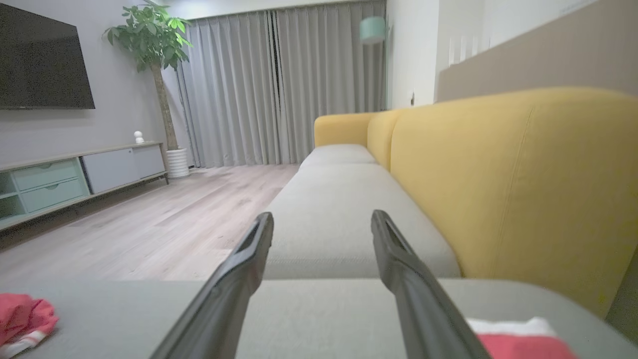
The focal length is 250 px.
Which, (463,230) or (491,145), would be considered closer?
(491,145)

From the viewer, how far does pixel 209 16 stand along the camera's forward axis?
3.146 metres

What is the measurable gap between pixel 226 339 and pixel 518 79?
113.5 cm

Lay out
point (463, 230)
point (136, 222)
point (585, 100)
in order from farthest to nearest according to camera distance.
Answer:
point (136, 222) → point (463, 230) → point (585, 100)

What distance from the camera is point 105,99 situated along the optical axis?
2.365 m

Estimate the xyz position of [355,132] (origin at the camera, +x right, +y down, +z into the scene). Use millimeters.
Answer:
(383, -721, 2619)

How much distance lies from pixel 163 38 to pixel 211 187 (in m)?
1.795

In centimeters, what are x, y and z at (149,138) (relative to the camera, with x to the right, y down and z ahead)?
(-204.0, -74.2, 291.8)

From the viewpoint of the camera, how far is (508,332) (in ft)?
0.827

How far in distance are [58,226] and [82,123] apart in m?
0.995

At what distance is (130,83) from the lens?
2653 millimetres

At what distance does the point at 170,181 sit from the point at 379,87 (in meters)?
2.900

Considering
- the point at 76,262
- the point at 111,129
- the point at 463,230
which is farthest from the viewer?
the point at 111,129

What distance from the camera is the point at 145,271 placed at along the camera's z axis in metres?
1.148

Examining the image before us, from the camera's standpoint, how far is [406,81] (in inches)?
86.69

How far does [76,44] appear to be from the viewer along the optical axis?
2003 millimetres

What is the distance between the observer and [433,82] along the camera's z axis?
1560 millimetres

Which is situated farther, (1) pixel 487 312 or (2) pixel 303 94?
(2) pixel 303 94

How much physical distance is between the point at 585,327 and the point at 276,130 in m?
3.586

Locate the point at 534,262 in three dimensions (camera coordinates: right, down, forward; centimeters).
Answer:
(42.4, 12.2, 47.0)

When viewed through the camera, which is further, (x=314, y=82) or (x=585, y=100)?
(x=314, y=82)

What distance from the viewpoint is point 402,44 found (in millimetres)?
2314

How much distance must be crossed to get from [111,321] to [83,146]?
2680 millimetres
